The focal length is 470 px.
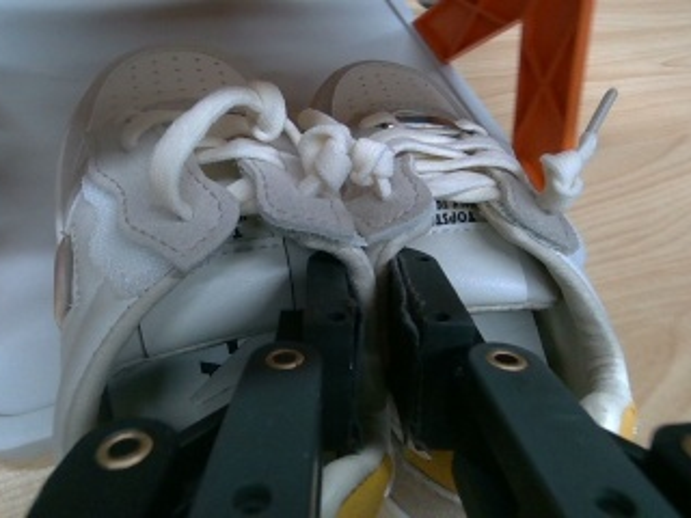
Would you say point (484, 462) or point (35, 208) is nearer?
point (484, 462)

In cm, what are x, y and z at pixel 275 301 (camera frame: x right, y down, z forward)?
(-1.5, 0.9, 9.6)

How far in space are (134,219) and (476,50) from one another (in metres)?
0.272

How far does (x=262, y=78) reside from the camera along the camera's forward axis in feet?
0.751

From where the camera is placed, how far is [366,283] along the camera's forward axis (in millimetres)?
95

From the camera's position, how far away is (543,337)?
0.122m

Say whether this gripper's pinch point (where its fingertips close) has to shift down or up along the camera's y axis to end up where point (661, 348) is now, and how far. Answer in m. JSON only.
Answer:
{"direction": "down", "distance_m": 0.030}

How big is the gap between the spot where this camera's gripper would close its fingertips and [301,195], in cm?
3.0

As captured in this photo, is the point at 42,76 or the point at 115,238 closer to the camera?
the point at 115,238

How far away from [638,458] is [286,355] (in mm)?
48

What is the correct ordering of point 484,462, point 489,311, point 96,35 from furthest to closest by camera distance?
1. point 96,35
2. point 489,311
3. point 484,462

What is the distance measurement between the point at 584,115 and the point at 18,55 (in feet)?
0.984

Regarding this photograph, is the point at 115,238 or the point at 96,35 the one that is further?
the point at 96,35

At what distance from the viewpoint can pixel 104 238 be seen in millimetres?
86

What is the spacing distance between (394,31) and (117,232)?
0.785 ft

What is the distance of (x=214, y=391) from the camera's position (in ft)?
0.313

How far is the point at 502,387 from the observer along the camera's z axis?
0.065 metres

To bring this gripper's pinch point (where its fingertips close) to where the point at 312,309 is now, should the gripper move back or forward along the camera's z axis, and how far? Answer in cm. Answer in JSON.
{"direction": "back", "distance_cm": 3.5}

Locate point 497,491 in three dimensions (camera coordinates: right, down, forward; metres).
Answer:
(0.020, 0.031, 0.064)

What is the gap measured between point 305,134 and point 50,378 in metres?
0.108

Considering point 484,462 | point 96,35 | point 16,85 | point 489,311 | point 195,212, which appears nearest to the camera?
point 484,462

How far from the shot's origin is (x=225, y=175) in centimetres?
10.1

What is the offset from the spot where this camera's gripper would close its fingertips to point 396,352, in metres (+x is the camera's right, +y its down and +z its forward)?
(0.005, 0.010, -0.027)

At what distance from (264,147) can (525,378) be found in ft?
0.226

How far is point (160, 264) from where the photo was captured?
0.083m

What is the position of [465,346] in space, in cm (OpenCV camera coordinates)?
(1.9, 1.4, 7.6)

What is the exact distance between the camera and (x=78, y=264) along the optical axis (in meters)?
0.087
